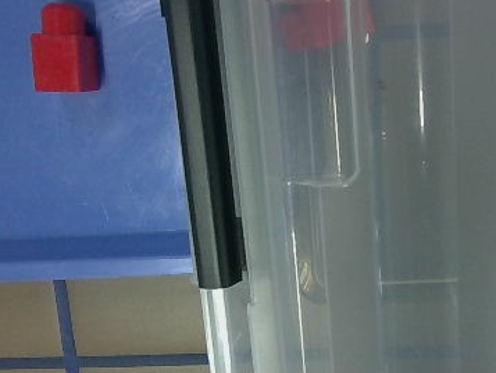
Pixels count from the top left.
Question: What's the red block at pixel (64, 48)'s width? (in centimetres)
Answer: 4.3 cm

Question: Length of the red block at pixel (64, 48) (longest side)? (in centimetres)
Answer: 6.0 cm

